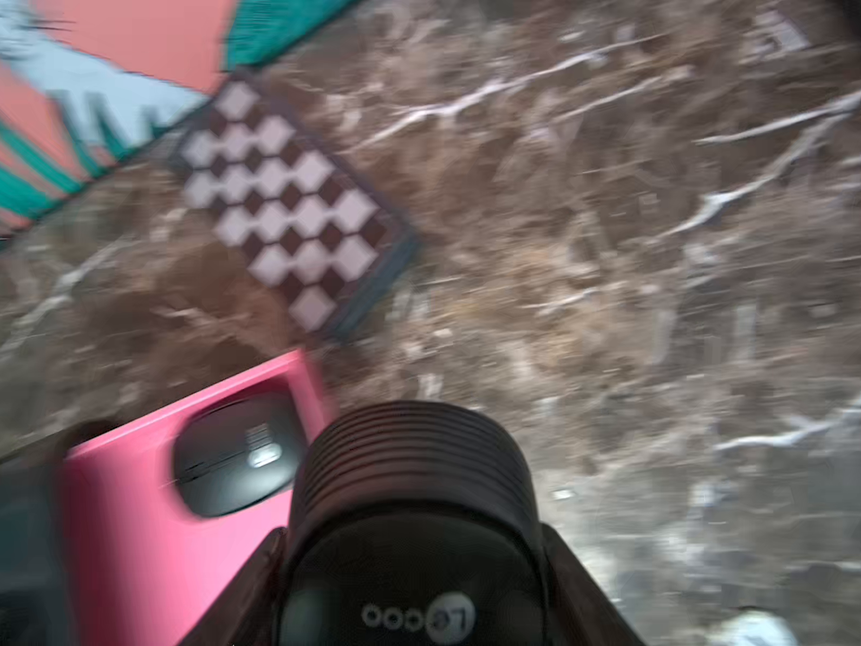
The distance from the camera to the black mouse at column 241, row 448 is 0.208 m.
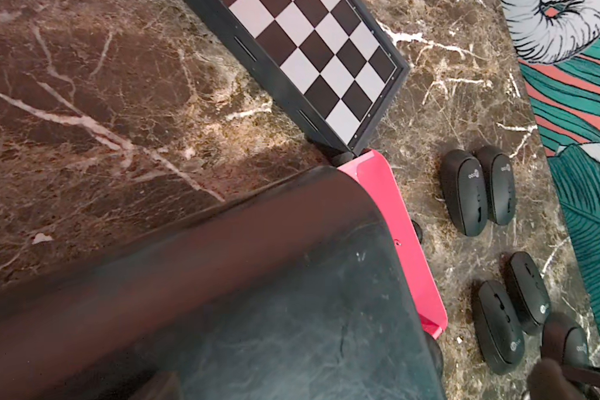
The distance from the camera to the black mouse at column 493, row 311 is 0.433 m.
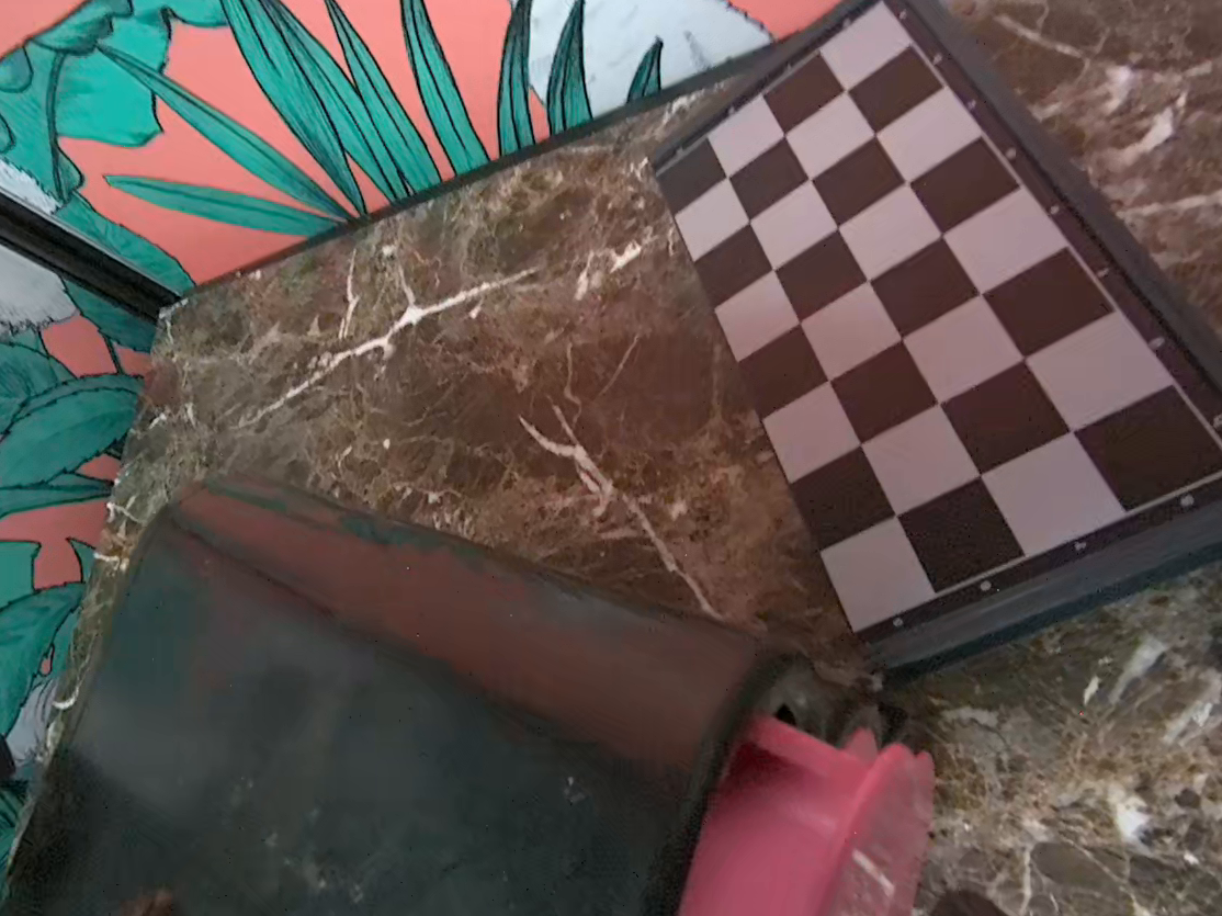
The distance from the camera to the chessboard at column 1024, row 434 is 0.234 m.
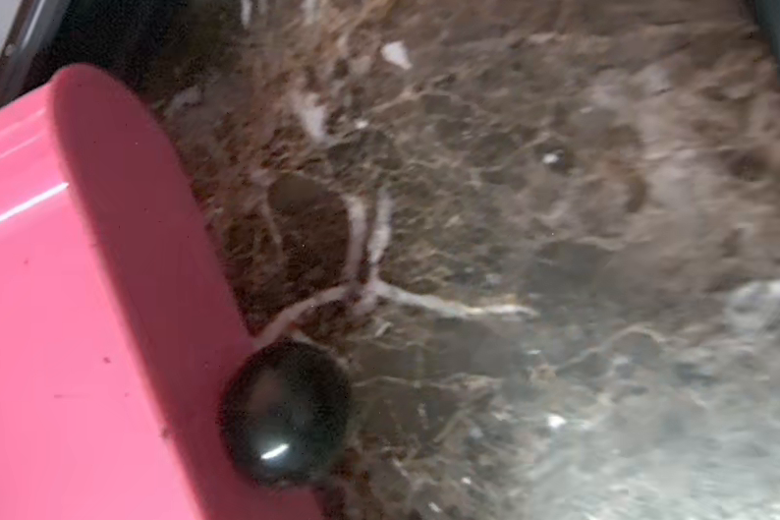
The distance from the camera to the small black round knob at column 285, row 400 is 0.146 m.
